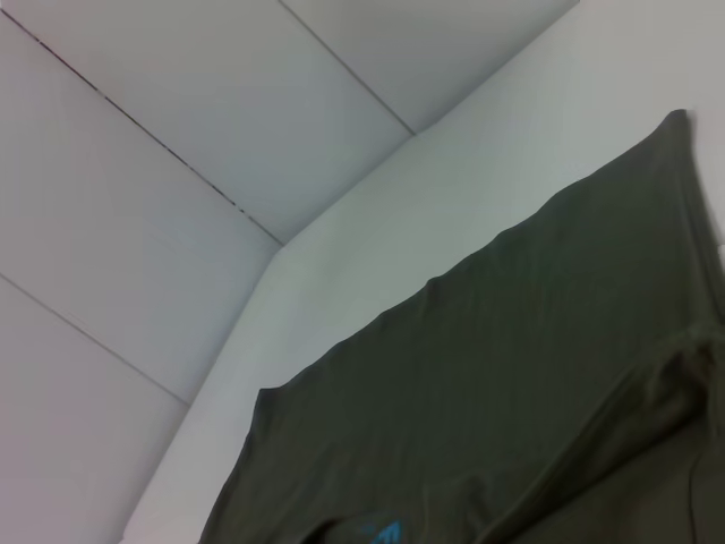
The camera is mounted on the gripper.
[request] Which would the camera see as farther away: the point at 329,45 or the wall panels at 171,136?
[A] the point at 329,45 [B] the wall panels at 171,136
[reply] B
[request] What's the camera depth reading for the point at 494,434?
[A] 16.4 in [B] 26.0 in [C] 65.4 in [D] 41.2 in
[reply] A
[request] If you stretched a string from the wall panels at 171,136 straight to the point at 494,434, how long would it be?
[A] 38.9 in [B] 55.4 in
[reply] A
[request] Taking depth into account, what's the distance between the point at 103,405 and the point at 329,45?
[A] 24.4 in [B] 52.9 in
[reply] A
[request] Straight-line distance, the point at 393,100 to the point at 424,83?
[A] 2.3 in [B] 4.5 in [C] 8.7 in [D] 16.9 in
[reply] A
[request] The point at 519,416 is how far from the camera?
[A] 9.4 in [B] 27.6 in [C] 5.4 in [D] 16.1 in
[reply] D
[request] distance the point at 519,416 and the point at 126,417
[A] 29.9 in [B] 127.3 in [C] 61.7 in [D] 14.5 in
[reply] A
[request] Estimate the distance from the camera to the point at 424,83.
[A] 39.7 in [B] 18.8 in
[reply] A
